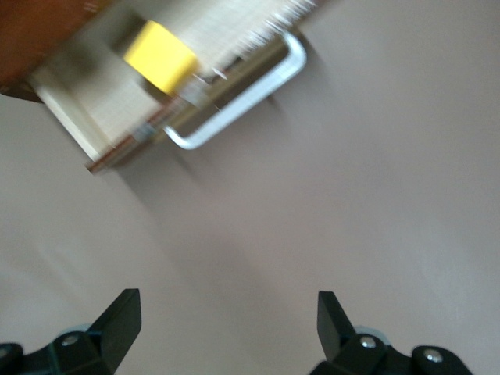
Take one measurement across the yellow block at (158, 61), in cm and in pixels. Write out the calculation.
True span ≈ 4.8 cm
Opposite edges: (145, 77), (177, 39)
Span in pixels = √((177 - 145)² + (77 - 39)²) = 50 px
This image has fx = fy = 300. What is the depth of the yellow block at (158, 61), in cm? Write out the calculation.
Distance from the camera = focal length · true span / span in pixels = 300 · 4.8 / 50 = 28.8 cm
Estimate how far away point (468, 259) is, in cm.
49.0
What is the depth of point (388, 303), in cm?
50.3
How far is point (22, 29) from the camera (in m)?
0.257
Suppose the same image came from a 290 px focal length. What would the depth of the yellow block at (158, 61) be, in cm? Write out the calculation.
Distance from the camera = focal length · true span / span in pixels = 290 · 4.8 / 50 = 27.8 cm
